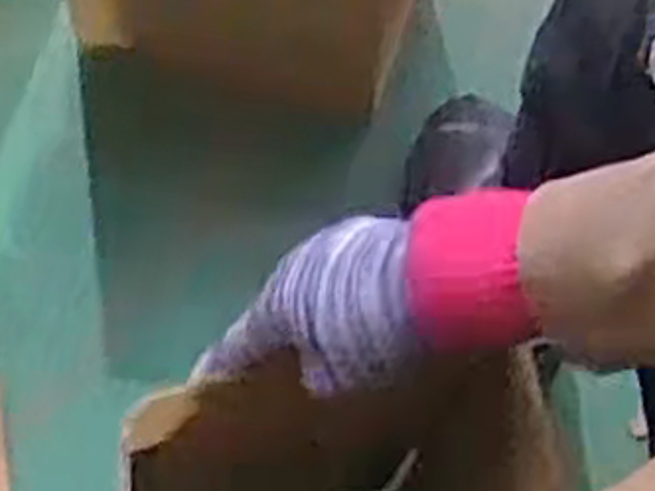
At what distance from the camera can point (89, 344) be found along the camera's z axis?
1046 millimetres

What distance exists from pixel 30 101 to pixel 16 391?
0.229 meters

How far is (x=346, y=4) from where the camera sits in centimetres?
108.1

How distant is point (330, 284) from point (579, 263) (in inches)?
5.02

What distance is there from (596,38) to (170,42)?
0.487 meters

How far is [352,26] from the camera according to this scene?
109.8cm

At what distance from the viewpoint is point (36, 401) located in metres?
1.004

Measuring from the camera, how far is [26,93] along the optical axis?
1.101m

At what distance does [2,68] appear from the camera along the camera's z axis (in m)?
1.091

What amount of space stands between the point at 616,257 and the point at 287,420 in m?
0.450

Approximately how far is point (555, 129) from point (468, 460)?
0.327m

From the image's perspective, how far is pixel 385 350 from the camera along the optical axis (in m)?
0.617

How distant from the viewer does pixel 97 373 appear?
1033mm

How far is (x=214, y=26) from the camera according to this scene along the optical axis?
42.29 inches

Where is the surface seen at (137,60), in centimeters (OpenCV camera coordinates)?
(-14.2, -13.8, 108.2)

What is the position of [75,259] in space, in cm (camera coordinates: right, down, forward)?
(-18.5, 1.0, 107.4)

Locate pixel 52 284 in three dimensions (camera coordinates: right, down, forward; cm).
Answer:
(-19.8, 2.8, 105.4)

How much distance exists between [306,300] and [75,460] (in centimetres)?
41.1
